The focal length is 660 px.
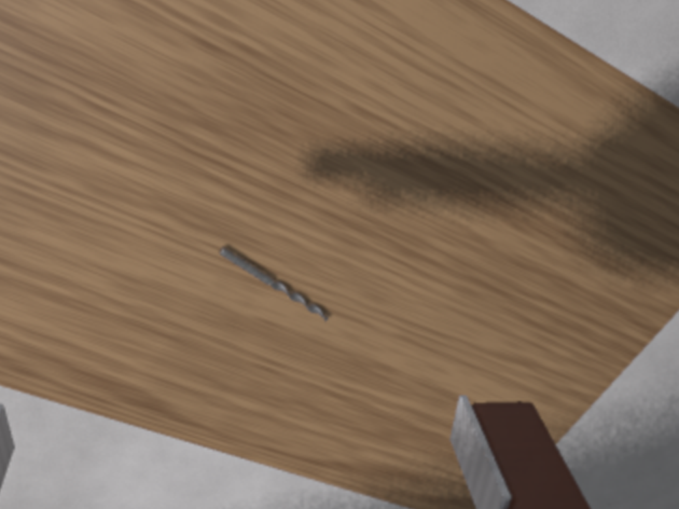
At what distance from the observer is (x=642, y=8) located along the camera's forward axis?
228 mm

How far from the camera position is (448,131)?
0.23 meters

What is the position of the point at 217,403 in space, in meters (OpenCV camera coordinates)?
(-0.049, 0.060, 0.264)

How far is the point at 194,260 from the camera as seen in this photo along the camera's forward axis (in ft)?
0.76

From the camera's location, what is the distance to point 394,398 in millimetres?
284

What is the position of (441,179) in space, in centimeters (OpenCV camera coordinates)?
(3.4, -2.6, 24.0)

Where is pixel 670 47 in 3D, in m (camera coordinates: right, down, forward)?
(0.107, -0.068, 0.237)

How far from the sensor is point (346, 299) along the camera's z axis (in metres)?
0.25

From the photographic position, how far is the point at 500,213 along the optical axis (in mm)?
252

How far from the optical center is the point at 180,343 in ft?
0.81

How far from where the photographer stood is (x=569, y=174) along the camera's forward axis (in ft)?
0.82

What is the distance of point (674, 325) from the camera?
11.84 inches
